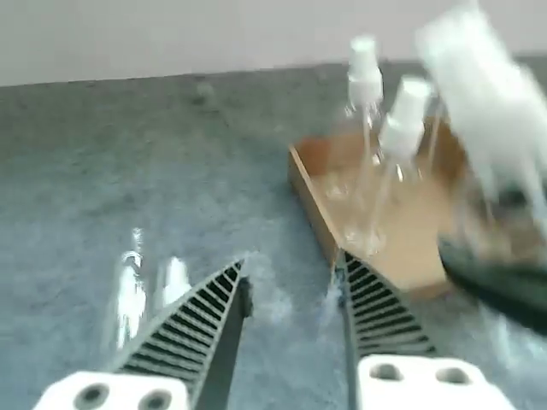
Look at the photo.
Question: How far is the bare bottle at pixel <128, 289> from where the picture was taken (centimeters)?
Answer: I'd estimate 29.6 cm.

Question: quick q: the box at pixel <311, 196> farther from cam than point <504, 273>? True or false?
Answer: true

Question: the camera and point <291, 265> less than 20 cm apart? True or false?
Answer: false

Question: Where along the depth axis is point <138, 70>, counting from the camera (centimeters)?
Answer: That's 46.5 cm.

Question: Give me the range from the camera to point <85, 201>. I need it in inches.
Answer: Depth: 13.8 in.

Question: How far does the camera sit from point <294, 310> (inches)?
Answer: Roughly 11.2 in from the viewpoint.

